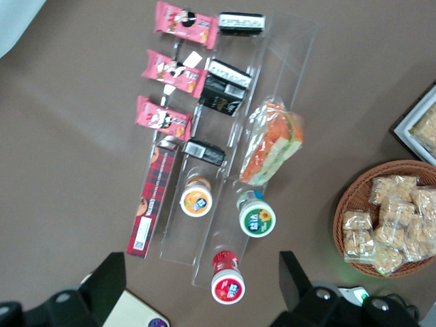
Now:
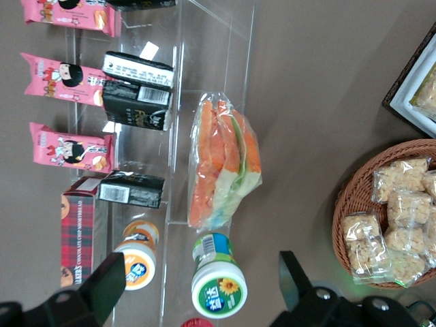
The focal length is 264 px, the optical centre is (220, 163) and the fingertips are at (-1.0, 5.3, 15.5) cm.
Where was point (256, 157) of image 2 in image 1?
[300, 135]
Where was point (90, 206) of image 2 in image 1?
[171, 157]
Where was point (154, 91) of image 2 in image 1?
[235, 89]
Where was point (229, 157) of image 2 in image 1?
[284, 132]
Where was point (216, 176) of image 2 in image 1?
[274, 142]
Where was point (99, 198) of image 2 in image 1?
[183, 151]
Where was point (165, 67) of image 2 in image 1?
[246, 74]
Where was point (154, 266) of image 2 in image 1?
[211, 204]
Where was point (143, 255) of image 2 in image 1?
[207, 194]
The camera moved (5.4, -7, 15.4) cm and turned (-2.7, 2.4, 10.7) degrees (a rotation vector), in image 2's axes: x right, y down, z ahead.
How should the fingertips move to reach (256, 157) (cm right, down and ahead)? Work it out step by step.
In image 1: (300, 135)
Lens distortion: small
Without the rotation = (300, 135) rotated by (2.7, -2.4, -10.7) degrees = (281, 109)
Parallax in y = 109 - 157 = -48 px
Pixels from centre = 109 - 163 = -54 px
Depth = (focal length * move down - pixels from centre * move ahead) / parallax = (264 * (-7) - (-54) * 15.4) / (-48) = (-1848 - (-831.6)) / (-48) = -1016.4 / (-48) = 21.2 cm
Right of the camera = (x - centre x) * depth / focal length = (256 - 220) * 21.2 / 264 = 2.9 cm
Down from the camera = (y - centre y) * depth / focal length = (157 - 163) * 21.2 / 264 = -0.5 cm
Offset = (right, down, depth) - fingertips = (2.9, -0.5, 21.2) - (-1.0, 5.3, 15.5) = (3.9, -5.8, 5.7) cm
Would the fingertips close on that exact spot? no
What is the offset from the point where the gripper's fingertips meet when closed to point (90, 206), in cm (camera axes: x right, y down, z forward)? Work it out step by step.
In image 1: (171, 157)
Lens distortion: small
Without the rotation = (171, 157) rotated by (2.7, -2.4, -10.7) degrees = (158, 155)
Parallax in x = 158 - 90 = 68 px
Pixels from centre = 158 - 220 = -62 px
Depth = (focal length * move right - pixels from centre * move ahead) / parallax = (264 * 5.4 - (-62) * 15.4) / 68 = (1425.6 - (-954.8)) / 68 = 2380.4 / 68 = 35.0 cm
Right of the camera: about -17.5 cm
Down from the camera: about 5.7 cm
Offset = (right, down, depth) - fingertips = (-17.5, 5.7, 35.0) - (-1.0, 5.3, 15.5) = (-16.5, 0.4, 19.5) cm
Would the fingertips close on that exact spot? no
